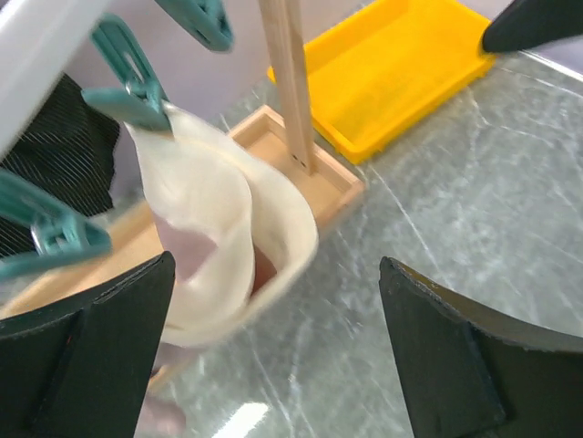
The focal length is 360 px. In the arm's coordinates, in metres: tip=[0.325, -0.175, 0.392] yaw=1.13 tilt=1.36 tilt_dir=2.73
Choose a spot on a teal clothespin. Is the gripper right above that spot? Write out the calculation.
Teal clothespin: at (201, 17)
Where the gripper would land: (317, 361)
Error right in the image ≈ -0.031 m
Error up in the image ≈ 0.103 m
Image right, in the arm's axes = (cos(yaw), sin(yaw)) = (cos(1.13), sin(1.13)) = (0.427, 0.904)
Image up, in the arm's axes = (-sin(yaw), cos(yaw)) = (-0.904, 0.427)
Move = error right × image right + error up × image up = -0.031 × (0.427, 0.904) + 0.103 × (-0.904, 0.427) = (-0.106, 0.016) m
Goal = tip + move = (0.325, -0.175) + (-0.106, 0.016) = (0.219, -0.159) m
Distance to move = √((-0.106)² + 0.016²) = 0.107 m
Lined up (within 0.02 m)? 0.107 ≥ 0.02, so no
